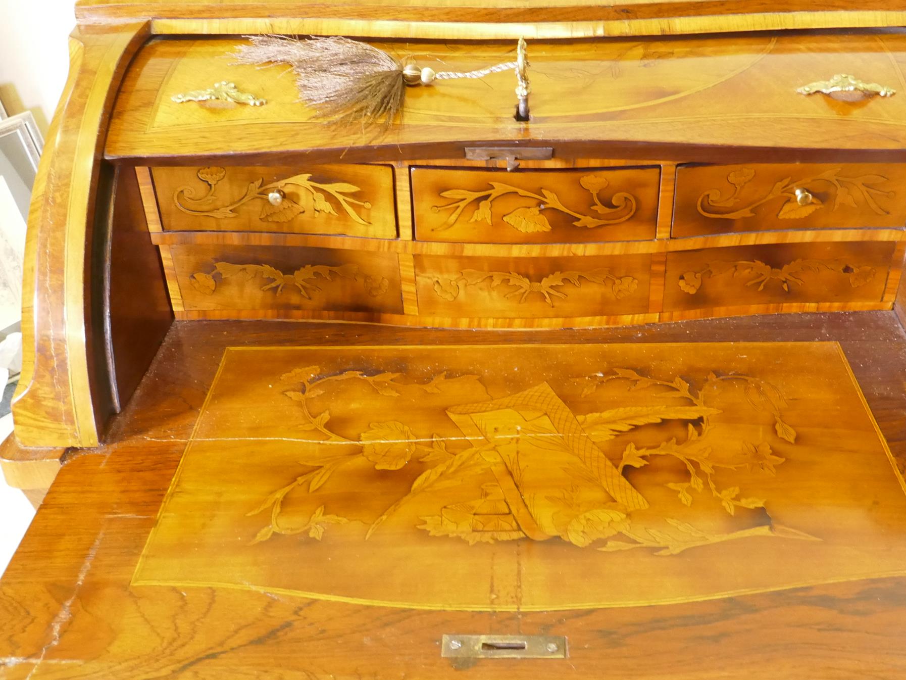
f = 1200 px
1. depth from camera for the curved wooden side panel seen at (66, 248)
Measure in cm.
91.4 cm
2. At what distance from the camera does the floral marquetry panel seen at (534, 476) appear? Measure in cm.
93.0 cm
3. What is the depth value of the feathery tassel seen at (361, 76)? Measure in cm.
94.8 cm
4. How far is the curved wooden side panel seen at (66, 248) located from the floral marquetry panel seen at (534, 476)? Measure in cm.
39.6 cm
